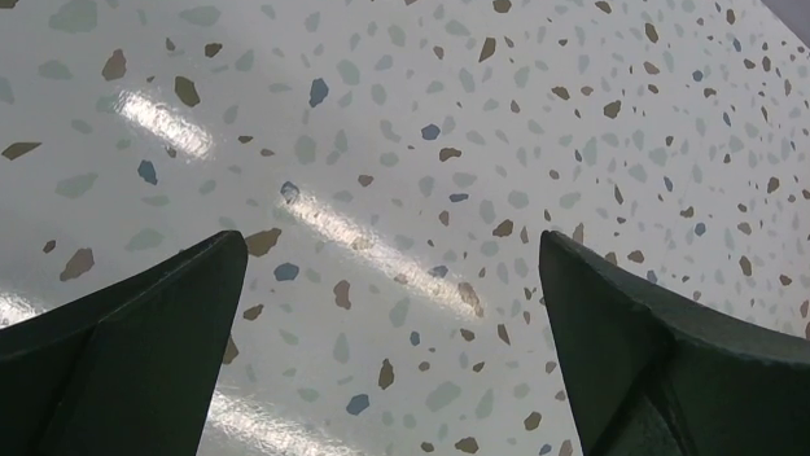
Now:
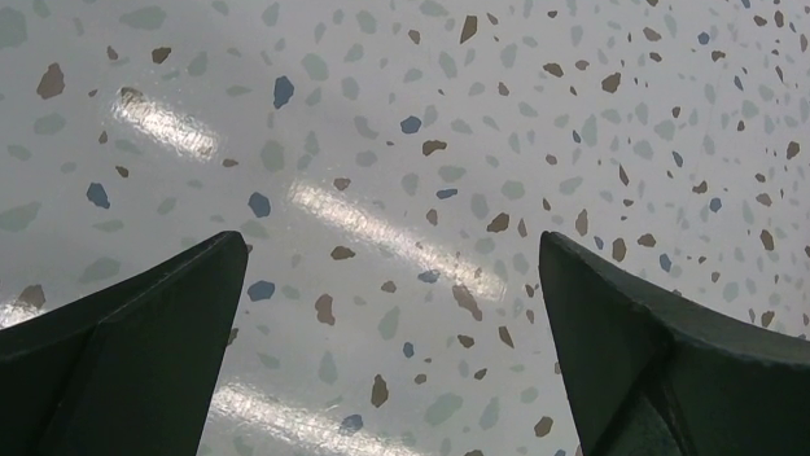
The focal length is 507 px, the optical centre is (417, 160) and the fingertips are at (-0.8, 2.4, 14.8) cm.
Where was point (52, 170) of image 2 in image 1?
[109, 145]
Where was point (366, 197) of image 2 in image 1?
[386, 194]
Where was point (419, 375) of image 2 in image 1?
[423, 362]
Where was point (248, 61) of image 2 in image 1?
[289, 62]
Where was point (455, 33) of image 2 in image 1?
[475, 52]
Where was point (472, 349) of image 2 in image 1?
[473, 343]
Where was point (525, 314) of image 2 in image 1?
[522, 314]
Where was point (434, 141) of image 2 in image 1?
[451, 149]
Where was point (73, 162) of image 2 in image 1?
[127, 140]
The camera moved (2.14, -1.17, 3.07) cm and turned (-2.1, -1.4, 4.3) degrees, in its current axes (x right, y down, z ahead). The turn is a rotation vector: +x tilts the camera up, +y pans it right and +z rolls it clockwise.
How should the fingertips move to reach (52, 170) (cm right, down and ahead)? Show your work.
Match in image 1: (109, 145)
Lens distortion: small
Without the rotation = (109, 145) rotated by (2.1, 1.4, -4.3) degrees = (124, 149)
Shift in x = 124 − 52 = 72 px
Pixels from centre = 124 − 417 = -293 px
Depth = (focal length × move right − pixels from centre × move ahead) / shift = (507 × 2.14 − (-293) × 3.07) / 72 = (1084.98 − (-899.51)) / 72 = 1984.49 / 72 = 27.6 cm
Right of the camera ≈ -20.2 cm
Down from the camera ≈ 0.5 cm
From the fingertips = (right, down, depth) − fingertips = (-20.2, 0.5, 27.6) − (-0.8, 2.4, 14.8) = (-19.4, -1.9, 12.8) cm
Between the fingers? no
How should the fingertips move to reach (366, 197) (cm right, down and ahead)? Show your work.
Match in image 1: (386, 194)
Lens distortion: small
Without the rotation = (386, 194) rotated by (2.1, 1.4, -4.3) degrees = (400, 177)
Shift in x = 400 − 366 = 34 px
Pixels from centre = 400 − 417 = -17 px
Depth = (focal length × move right − pixels from centre × move ahead) / shift = (507 × 2.14 − (-17) × 3.07) / 34 = (1084.98 − (-52.19)) / 34 = 1137.17 / 34 = 33.4 cm
Right of the camera = (x − centre x) × depth / focal length = (366 − 417) × 33.4 / 507 = -3.4 cm
Down from the camera = (y − centre y) × depth / focal length = (197 − 160) × 33.4 / 507 = 2.4 cm
From the fingertips = (right, down, depth) − fingertips = (-3.4, 2.4, 33.4) − (-0.8, 2.4, 14.8) = (-2.6, 0.0, 18.6) cm
Between the fingers? no
